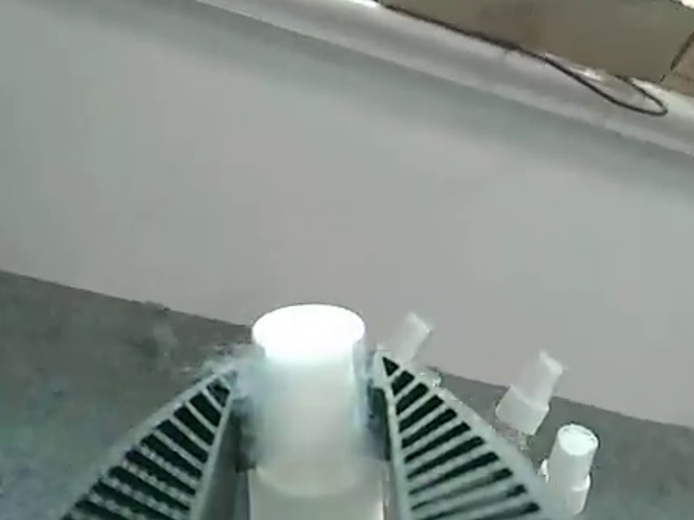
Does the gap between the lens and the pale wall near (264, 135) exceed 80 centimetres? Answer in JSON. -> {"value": false}
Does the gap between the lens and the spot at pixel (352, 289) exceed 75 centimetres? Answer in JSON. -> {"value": false}
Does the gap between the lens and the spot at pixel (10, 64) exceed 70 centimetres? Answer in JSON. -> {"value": false}
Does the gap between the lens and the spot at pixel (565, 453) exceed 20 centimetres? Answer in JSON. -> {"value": true}
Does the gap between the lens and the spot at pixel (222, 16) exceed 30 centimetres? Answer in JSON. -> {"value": true}
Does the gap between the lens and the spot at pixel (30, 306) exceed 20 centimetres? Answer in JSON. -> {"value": true}
